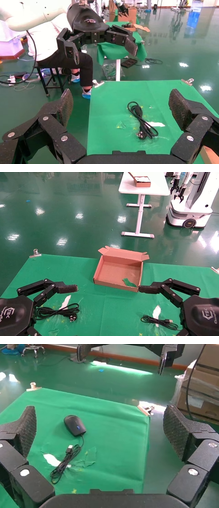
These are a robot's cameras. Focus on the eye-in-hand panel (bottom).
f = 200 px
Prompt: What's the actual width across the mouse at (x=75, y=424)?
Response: The span of the mouse at (x=75, y=424) from edge to edge is 5.9 cm.

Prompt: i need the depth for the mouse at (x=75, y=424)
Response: The mouse at (x=75, y=424) is at a depth of 70.8 cm.

